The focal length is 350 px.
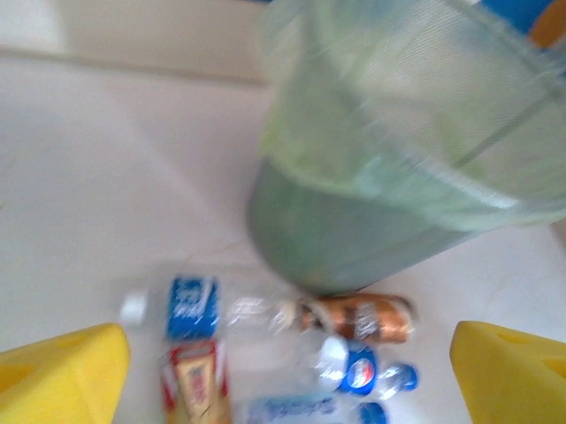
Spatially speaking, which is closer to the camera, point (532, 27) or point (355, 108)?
point (355, 108)

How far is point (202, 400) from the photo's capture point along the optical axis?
0.989ft

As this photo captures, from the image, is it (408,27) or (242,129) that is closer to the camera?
(408,27)

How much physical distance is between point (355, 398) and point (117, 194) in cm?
36.1

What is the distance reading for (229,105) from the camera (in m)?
0.564

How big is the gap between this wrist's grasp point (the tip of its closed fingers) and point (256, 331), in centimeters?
32.1

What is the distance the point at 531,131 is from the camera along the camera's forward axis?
1.095ft

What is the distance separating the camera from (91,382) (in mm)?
79

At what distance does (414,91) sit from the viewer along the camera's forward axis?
417 mm

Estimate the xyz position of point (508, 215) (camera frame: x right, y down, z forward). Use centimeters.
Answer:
(14.3, 0.2, 22.0)

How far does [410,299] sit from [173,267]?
1.076 ft

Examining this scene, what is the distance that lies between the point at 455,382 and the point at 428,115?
13.72 inches

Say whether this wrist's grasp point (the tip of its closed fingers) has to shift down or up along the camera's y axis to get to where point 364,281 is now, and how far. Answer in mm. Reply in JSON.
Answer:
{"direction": "down", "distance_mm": 44}

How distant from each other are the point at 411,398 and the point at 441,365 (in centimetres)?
6.9

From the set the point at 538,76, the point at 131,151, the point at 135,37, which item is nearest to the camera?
the point at 538,76

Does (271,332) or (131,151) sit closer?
(271,332)

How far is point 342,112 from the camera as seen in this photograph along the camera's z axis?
0.206m

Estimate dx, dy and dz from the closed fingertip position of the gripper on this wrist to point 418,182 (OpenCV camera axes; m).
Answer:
(0.080, -0.053, 0.117)

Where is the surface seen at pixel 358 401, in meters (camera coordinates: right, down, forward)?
(0.079, 0.200, 0.364)

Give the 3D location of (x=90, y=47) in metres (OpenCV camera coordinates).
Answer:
(-0.284, -0.242, 0.507)

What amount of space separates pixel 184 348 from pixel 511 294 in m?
0.524

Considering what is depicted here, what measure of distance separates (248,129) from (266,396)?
377mm

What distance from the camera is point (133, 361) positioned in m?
0.348

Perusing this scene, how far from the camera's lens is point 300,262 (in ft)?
1.258

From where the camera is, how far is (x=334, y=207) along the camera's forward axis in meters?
0.283

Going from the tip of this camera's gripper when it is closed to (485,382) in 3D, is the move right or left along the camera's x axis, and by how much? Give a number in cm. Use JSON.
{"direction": "right", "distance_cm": 4.5}

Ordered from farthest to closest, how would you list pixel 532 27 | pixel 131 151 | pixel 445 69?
pixel 532 27
pixel 131 151
pixel 445 69
